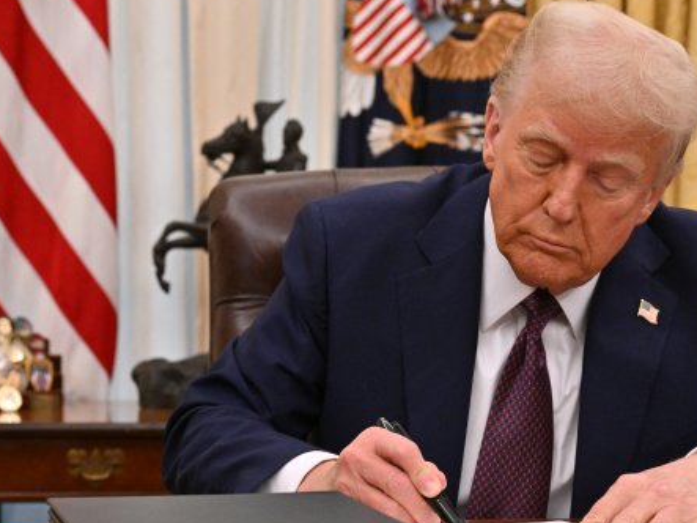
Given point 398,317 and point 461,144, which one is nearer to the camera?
point 398,317

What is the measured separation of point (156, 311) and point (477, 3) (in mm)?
1226

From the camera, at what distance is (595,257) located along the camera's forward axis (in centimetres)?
208

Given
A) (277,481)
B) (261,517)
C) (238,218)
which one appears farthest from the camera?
(238,218)

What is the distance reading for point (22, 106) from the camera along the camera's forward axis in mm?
4189

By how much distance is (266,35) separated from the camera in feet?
14.3

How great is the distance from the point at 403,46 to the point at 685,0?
32.0 inches

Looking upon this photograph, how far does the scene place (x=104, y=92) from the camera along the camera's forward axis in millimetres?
4186

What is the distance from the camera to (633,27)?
2.01 metres

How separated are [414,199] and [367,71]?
2.02 meters

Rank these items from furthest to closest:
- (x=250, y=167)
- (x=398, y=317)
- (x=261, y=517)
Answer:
(x=250, y=167) > (x=398, y=317) > (x=261, y=517)

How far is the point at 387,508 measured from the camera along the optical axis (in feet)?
5.24

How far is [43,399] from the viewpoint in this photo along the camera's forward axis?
3707 millimetres

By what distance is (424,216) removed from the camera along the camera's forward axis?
2.32 m

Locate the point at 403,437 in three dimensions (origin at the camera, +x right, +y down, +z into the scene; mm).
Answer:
(57, 183, 1605)

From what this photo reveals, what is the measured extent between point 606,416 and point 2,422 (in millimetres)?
1639

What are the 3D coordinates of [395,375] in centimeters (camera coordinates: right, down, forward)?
(7, 16, 218)

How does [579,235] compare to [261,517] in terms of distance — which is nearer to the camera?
[261,517]

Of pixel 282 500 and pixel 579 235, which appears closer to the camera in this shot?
pixel 282 500

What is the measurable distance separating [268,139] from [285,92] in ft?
0.55

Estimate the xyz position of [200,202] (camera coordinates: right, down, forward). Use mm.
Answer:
(-402, -160, 4221)

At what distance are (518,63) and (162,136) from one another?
7.65 ft

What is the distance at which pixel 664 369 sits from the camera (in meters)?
2.18
